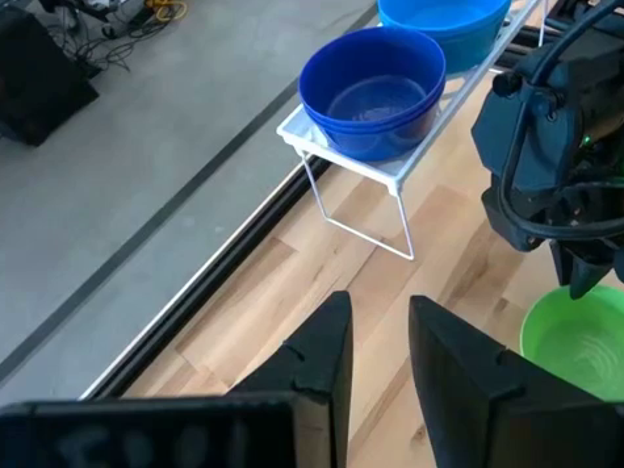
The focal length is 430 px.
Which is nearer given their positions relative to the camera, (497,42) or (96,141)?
(497,42)

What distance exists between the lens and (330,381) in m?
0.06

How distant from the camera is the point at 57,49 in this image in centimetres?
228.8

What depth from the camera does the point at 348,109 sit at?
390mm

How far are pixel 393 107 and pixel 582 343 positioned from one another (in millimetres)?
276

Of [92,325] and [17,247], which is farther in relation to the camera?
[17,247]

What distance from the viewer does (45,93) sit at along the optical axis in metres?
2.32

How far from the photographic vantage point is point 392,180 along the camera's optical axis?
13.51 inches

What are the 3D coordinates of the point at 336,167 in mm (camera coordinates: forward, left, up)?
(570, -34, 89)

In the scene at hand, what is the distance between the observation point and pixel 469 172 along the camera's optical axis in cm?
50.8

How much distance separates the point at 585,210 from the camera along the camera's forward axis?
0.27 m

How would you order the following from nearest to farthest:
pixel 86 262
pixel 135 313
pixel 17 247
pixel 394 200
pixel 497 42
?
pixel 497 42
pixel 394 200
pixel 135 313
pixel 86 262
pixel 17 247

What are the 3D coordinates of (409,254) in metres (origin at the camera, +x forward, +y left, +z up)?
(0.471, -0.109, -0.023)

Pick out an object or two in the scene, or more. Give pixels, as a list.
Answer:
- white wire rack [392,172]

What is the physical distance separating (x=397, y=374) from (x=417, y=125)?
232 mm

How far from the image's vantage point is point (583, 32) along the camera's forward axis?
0.21m

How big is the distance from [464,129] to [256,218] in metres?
0.29

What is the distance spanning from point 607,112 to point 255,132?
73.06 inches
